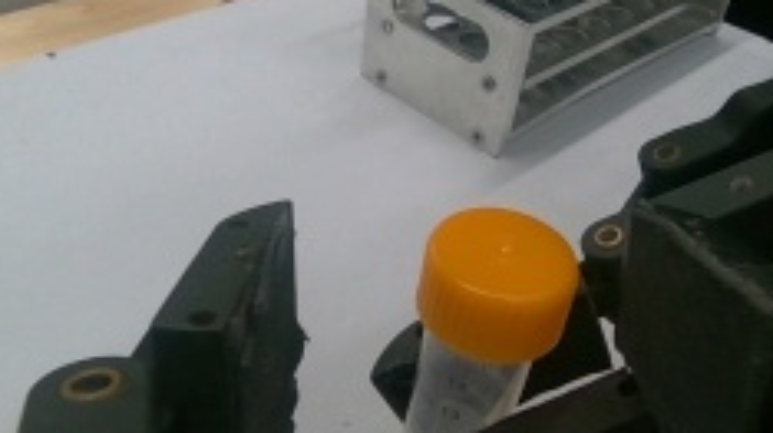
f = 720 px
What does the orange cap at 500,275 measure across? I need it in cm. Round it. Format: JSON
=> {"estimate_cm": 2}
